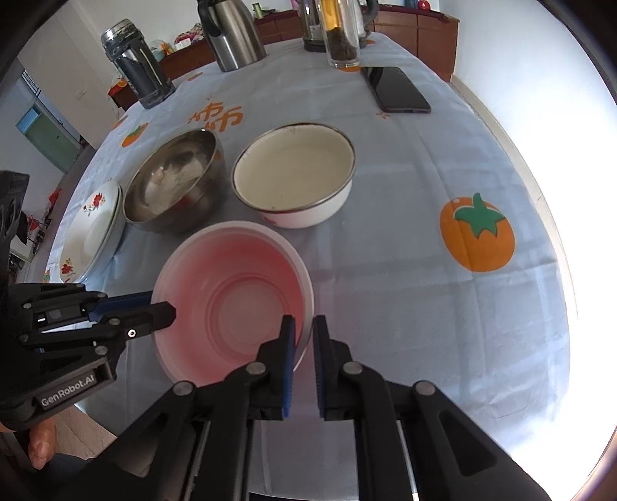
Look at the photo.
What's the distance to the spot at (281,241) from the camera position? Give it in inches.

5.6 in

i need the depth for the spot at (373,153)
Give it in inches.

8.9 in

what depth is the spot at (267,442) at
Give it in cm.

14.3 cm

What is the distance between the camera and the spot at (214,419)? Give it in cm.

5.4 cm

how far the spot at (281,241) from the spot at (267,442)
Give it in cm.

15.3 cm

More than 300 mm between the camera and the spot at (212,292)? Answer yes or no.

no

